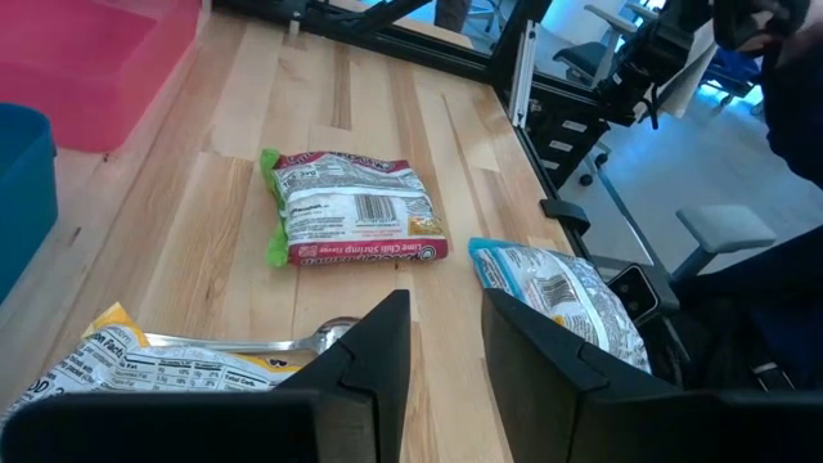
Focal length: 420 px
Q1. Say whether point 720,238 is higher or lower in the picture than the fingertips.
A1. Higher

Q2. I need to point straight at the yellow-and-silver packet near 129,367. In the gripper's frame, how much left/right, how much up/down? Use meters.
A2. Left by 0.140 meters, down by 0.065 meters

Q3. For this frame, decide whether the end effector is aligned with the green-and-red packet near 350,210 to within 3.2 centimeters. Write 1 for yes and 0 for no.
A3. 0

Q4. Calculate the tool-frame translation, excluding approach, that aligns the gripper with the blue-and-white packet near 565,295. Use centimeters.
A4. Right by 10.2 centimeters, down by 9.3 centimeters

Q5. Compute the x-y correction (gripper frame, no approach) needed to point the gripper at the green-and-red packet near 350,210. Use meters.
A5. Left by 0.057 meters, down by 0.030 meters

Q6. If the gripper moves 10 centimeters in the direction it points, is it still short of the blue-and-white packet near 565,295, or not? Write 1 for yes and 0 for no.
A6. 1

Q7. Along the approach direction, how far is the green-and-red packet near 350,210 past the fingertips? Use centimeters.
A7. About 19.2 centimeters

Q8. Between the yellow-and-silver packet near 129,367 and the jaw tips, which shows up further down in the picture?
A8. The yellow-and-silver packet near 129,367

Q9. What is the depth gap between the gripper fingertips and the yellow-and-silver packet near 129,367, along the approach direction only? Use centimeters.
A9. About 5.9 centimeters

